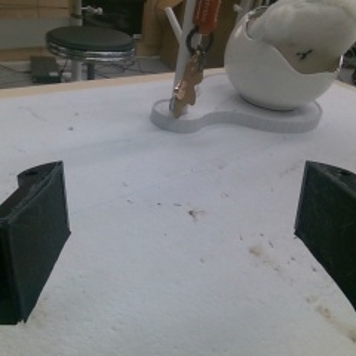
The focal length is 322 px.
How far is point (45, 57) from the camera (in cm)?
218.2
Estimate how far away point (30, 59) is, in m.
2.177
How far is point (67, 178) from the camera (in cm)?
24.8
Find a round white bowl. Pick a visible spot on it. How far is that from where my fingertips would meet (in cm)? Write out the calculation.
Where the fingertips would meet: at (183, 196), depth: about 11.2 cm
Round white bowl: at (287, 62), depth: about 33.5 cm
Forward = object depth - fingertip depth = 33.5 - 11.2 = 22.3 cm
Right of the fingertips: about 13.0 cm
Down from the fingertips: about -12.6 cm
Straight-line distance = sqrt(forward^2 + right^2 + down^2) = sqrt(22.3^2 + 13.0^2 + (-12.6)^2) = 28.7 cm
